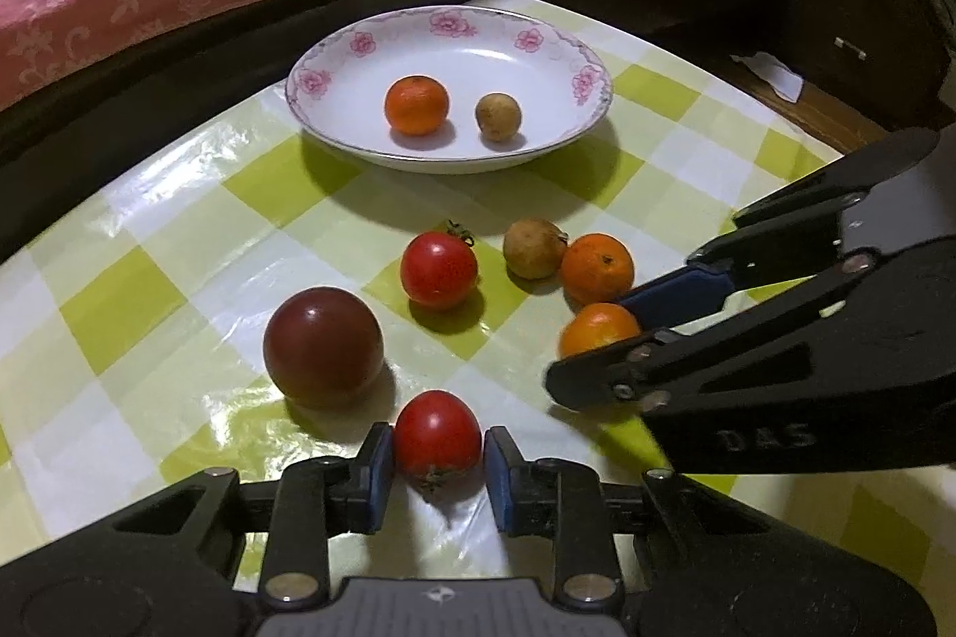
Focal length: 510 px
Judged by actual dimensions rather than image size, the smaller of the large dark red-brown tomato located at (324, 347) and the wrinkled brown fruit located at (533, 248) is the wrinkled brown fruit.
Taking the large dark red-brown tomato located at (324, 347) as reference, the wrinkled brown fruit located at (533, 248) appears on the right side in the photo.
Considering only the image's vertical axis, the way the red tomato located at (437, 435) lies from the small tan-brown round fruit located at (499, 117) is down.
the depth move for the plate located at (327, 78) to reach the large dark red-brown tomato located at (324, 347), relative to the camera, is closer
